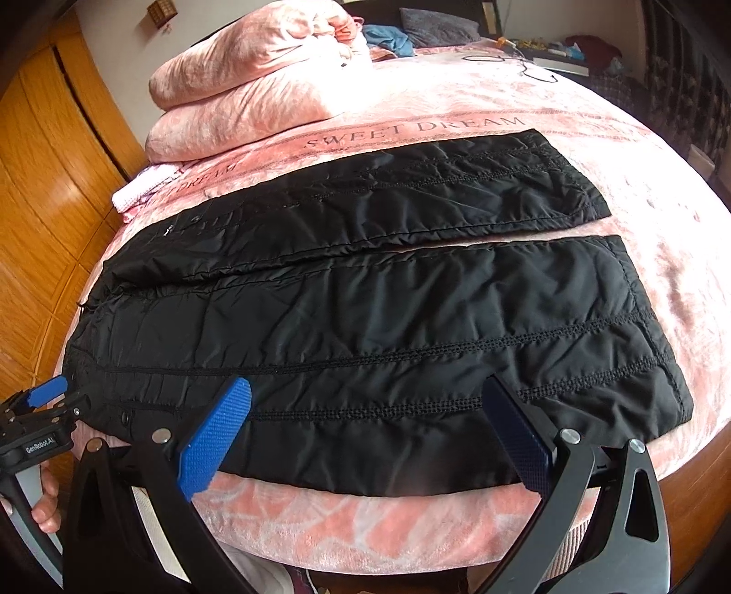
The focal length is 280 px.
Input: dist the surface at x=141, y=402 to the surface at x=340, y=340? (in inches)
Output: Around 9.7in, point to point.
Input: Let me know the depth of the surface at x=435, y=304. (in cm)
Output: Depth: 21.2cm.
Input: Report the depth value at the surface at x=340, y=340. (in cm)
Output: Estimated at 21.6cm.
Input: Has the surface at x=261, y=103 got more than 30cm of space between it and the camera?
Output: yes
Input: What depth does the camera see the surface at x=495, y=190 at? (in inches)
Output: Roughly 10.5in.
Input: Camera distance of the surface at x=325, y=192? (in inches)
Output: 12.5in from the camera.
